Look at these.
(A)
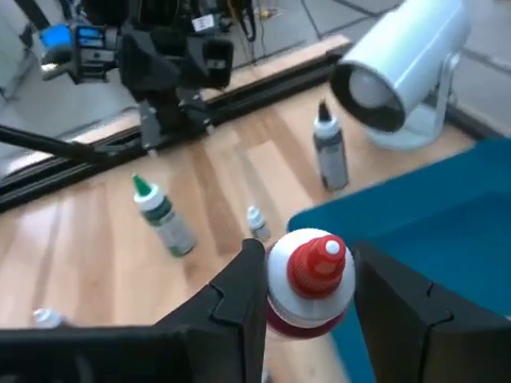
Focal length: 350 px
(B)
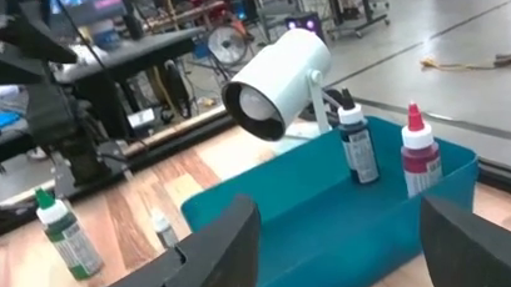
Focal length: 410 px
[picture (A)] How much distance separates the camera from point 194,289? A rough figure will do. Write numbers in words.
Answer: three hundred ninety-one millimetres
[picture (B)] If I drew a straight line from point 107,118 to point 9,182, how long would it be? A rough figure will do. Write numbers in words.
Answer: two thousand eight hundred one millimetres
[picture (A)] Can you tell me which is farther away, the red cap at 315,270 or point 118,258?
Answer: point 118,258
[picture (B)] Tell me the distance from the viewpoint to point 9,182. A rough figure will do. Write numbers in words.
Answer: three thousand five hundred nine millimetres
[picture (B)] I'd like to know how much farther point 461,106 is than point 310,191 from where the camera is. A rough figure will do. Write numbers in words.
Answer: two thousand thirty-three millimetres
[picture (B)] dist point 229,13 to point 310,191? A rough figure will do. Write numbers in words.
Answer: four thousand five hundred four millimetres
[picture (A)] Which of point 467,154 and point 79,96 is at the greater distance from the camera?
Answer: point 79,96
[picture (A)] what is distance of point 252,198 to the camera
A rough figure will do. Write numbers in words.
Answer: four hundred seventy-two millimetres
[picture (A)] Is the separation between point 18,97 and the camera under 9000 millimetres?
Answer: yep
